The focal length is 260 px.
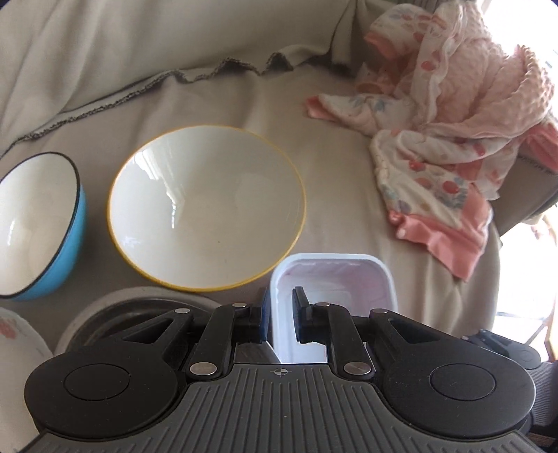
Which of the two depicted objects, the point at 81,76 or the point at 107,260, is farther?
the point at 81,76

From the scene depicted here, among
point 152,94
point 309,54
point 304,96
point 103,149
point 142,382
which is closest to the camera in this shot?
point 142,382

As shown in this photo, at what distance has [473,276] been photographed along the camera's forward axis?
0.30 meters

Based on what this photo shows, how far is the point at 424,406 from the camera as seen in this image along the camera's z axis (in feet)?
0.14

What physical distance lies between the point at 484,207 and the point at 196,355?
400mm

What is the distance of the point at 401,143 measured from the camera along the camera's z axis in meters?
0.33

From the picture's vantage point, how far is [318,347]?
21.6cm

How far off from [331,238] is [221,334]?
20.7cm

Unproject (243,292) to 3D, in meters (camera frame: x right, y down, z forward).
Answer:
(-0.031, 0.051, 0.215)

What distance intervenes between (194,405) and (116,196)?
175mm

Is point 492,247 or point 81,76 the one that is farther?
point 492,247

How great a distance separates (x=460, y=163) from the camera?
0.32 meters

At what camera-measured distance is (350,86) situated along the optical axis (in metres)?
0.47

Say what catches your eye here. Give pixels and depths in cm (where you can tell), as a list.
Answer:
- yellow-rimmed white bowl (206,205): 24.4 cm
- blue bowl (34,226)

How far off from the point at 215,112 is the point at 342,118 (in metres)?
0.19

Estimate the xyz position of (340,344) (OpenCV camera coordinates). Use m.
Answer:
(0.018, 0.034, 0.073)

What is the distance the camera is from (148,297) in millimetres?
146

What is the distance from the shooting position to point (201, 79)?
0.37 m
